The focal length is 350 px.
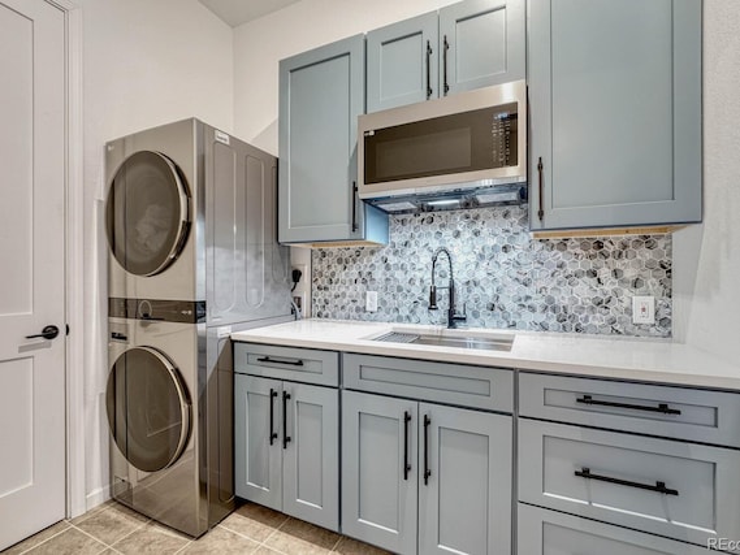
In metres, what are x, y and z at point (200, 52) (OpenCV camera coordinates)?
(-1.20, -1.60, 2.52)

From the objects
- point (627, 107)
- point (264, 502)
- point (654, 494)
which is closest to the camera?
point (654, 494)

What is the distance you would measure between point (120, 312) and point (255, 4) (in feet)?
7.49

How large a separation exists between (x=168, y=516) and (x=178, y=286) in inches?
44.4

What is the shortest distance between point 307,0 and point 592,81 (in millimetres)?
2056

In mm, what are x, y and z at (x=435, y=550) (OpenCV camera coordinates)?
(251, 1049, 1352)

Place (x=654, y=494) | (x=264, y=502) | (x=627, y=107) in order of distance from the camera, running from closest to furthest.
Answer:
(x=654, y=494) → (x=627, y=107) → (x=264, y=502)

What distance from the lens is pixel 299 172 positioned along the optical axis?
2.03 metres

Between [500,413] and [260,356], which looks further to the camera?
[260,356]

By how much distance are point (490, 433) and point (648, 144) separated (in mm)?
1218

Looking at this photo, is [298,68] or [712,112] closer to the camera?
[712,112]

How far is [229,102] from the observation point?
276 centimetres

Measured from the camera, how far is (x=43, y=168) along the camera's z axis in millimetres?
1732

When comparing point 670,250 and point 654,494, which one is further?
point 670,250

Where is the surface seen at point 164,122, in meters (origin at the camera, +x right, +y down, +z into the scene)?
(-1.31, -0.99, 2.27)

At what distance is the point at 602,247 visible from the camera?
1662mm

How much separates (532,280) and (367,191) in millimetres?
950

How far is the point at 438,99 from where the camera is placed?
1561mm

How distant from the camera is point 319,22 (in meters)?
2.41

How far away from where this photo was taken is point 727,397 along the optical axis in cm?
97

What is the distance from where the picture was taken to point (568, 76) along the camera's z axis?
141 cm

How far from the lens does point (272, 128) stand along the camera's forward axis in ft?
8.58

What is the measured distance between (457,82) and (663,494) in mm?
1717
